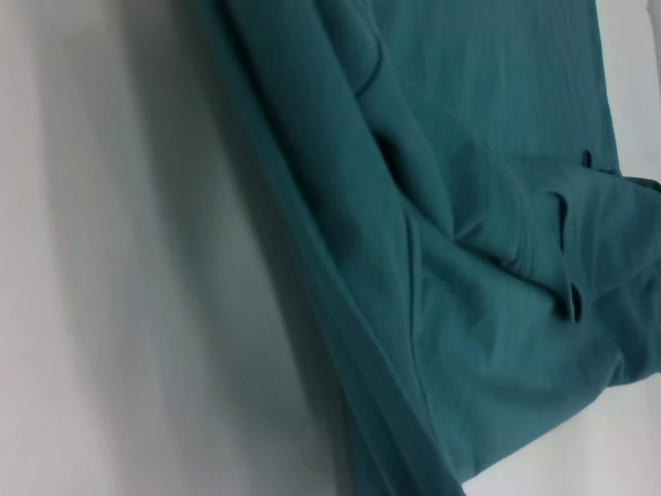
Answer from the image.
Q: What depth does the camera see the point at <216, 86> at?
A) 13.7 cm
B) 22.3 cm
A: B) 22.3 cm
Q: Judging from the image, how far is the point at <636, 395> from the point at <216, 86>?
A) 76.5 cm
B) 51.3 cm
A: B) 51.3 cm
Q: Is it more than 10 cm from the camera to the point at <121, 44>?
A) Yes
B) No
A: A) Yes
